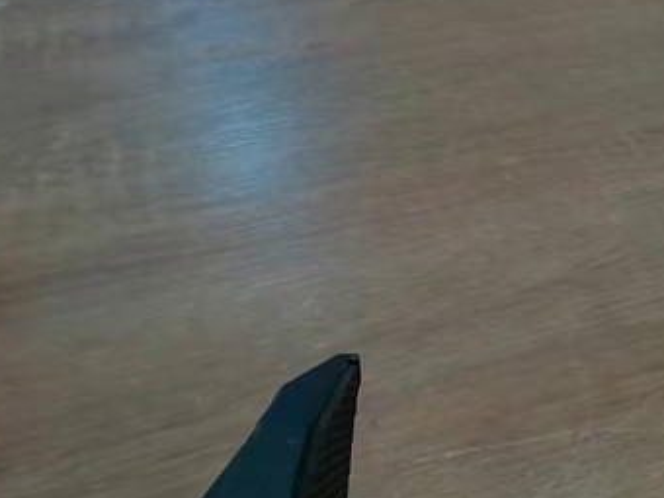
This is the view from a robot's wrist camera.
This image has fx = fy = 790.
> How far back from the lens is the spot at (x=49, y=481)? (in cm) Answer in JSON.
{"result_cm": 20.2}
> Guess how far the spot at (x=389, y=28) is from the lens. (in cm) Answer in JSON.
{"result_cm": 39.8}
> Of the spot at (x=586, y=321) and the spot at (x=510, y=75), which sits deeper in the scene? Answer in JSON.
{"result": "spot at (x=510, y=75)"}
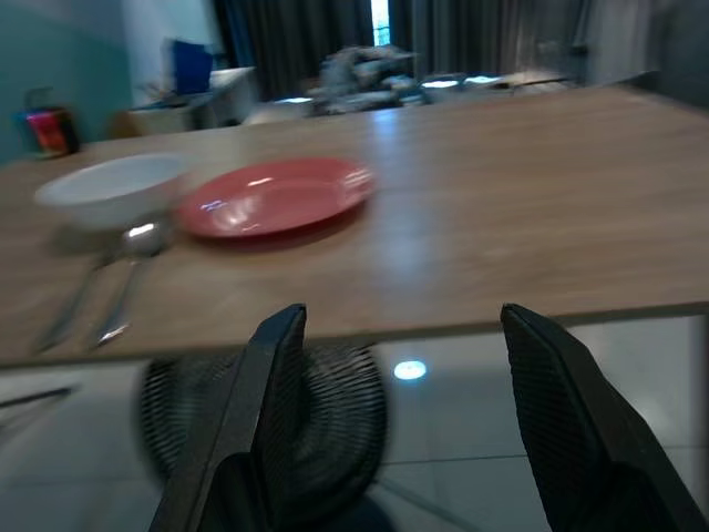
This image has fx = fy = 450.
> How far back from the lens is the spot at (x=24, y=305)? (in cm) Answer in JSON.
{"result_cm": 34.3}
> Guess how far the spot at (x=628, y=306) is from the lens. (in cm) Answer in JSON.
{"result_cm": 26.9}
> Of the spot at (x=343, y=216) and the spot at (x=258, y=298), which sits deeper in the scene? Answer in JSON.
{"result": "spot at (x=343, y=216)"}
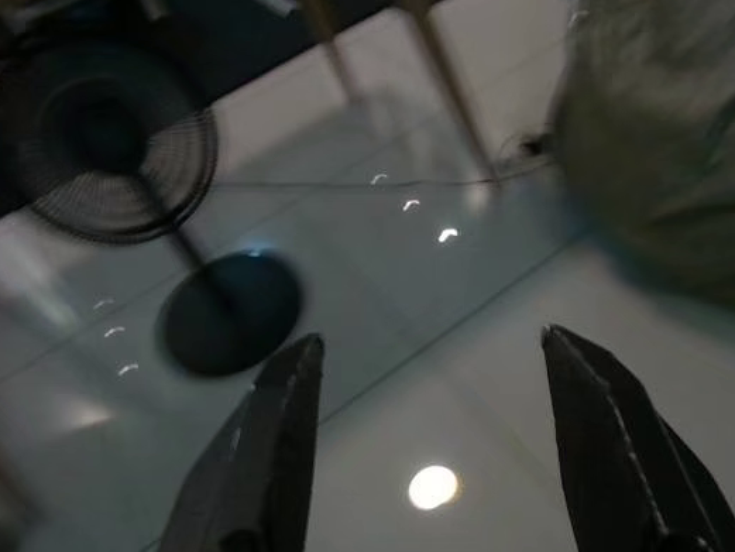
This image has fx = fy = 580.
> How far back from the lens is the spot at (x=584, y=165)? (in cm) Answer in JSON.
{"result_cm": 102.1}
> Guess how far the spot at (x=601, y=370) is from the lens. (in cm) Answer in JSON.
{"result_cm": 8.8}
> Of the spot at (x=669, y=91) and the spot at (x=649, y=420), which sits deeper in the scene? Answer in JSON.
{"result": "spot at (x=669, y=91)"}
